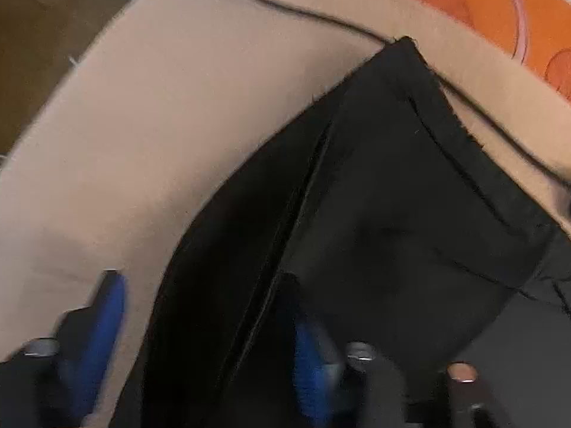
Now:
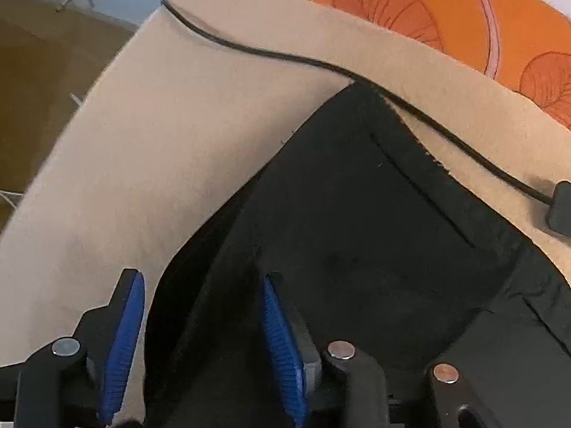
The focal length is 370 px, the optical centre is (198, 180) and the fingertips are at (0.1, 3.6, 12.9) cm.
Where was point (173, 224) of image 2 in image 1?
[190, 179]
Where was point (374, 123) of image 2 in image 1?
[412, 88]
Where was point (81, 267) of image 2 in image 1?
[69, 242]
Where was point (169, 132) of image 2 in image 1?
[185, 84]
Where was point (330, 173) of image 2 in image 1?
[365, 136]
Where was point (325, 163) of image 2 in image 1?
[360, 125]
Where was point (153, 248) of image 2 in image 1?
[162, 208]
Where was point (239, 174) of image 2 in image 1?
[265, 127]
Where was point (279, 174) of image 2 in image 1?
[313, 128]
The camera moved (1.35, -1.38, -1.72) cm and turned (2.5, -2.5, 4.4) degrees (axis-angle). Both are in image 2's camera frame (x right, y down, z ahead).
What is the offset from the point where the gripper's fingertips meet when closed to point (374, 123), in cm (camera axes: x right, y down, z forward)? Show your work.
In image 1: (412, 88)
Lens distortion: too large to triangulate
Depth by eye ≈ 14.7 cm
Right of the camera ≈ 7.7 cm
Down from the camera ≈ -2.5 cm
From the fingertips = (right, down, depth) - fingertips = (7.7, -2.5, 14.7) - (0.1, 3.6, 12.9) = (7.6, -6.1, 1.8) cm
Between the fingers? no
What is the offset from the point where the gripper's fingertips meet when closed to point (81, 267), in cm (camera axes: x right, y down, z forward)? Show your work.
In image 1: (69, 242)
Lens distortion: too large to triangulate
Depth by eye ≈ 18.5 cm
Right of the camera ≈ -6.2 cm
Down from the camera ≈ 4.6 cm
From the fingertips = (right, down, depth) - fingertips = (-6.2, 4.6, 18.5) - (0.1, 3.6, 12.9) = (-6.3, 1.0, 5.6) cm
Between the fingers? no
